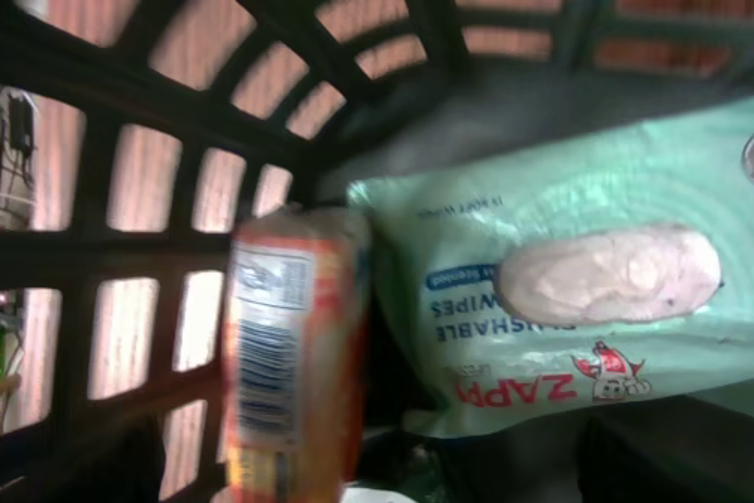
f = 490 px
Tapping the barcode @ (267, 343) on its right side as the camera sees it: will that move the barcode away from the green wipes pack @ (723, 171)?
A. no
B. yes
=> B
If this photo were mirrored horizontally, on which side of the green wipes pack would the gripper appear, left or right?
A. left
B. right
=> B
